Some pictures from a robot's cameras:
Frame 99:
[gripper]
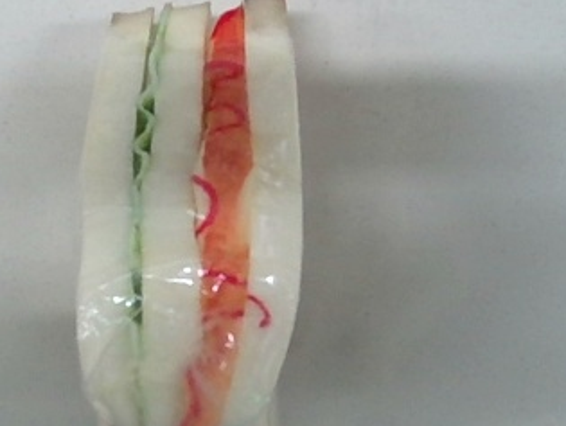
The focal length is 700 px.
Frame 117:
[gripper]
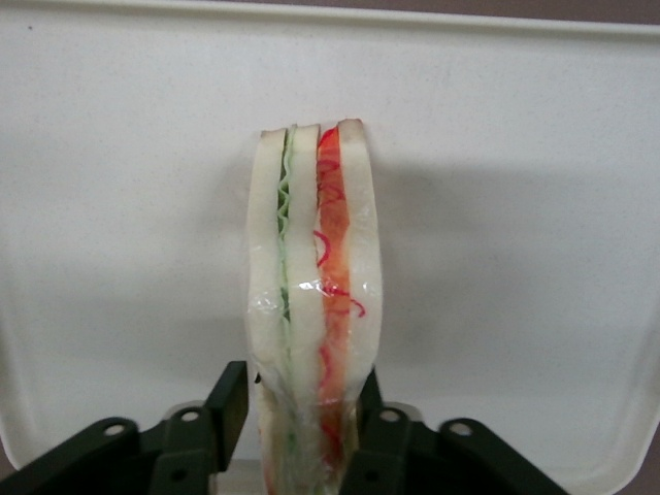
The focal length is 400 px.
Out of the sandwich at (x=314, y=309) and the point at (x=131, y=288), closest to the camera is the sandwich at (x=314, y=309).
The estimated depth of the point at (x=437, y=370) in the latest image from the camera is 23 cm.
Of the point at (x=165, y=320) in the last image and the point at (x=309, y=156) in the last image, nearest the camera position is the point at (x=309, y=156) in the last image.
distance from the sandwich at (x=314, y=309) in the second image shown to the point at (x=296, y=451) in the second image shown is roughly 5 cm
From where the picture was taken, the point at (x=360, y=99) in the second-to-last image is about 22 cm away.
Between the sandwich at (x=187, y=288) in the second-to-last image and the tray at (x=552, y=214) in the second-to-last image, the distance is 15 cm.
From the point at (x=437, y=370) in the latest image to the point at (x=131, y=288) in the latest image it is 17 cm.
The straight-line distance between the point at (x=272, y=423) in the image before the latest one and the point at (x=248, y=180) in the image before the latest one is 14 cm.
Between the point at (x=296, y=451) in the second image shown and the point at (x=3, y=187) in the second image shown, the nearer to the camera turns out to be the point at (x=296, y=451) in the second image shown.
